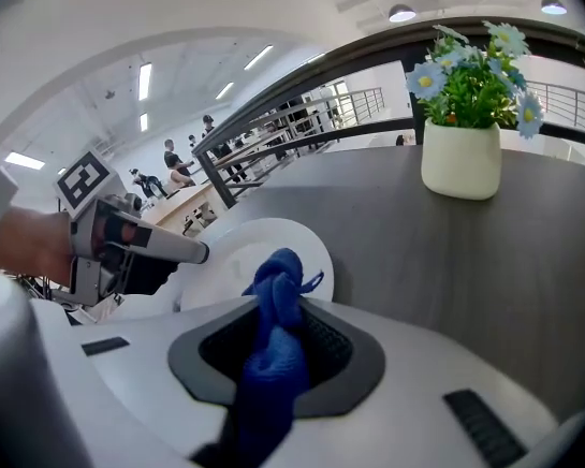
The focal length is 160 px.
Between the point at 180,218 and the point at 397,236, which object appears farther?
the point at 180,218

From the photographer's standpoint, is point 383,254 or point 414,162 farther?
point 414,162

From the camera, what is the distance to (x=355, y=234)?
24.2cm

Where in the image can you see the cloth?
(277, 345)

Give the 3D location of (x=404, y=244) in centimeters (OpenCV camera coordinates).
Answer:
(15.0, 1.6, 19.7)

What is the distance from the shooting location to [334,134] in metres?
0.45

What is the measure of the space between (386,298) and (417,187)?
226 mm

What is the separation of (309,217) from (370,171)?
0.657 ft

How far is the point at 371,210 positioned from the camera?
26.5 cm

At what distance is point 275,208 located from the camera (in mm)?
391

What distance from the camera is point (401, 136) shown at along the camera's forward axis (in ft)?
18.98

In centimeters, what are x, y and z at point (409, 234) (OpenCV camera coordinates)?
(16.4, 0.3, 20.3)

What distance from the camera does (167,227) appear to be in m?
0.75

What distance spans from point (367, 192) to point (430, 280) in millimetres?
204

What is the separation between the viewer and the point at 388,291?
16.6cm

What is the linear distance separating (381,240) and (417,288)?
0.265 ft

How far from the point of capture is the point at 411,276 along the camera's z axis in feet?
0.54

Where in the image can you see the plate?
(246,248)

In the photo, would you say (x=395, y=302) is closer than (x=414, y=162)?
Yes
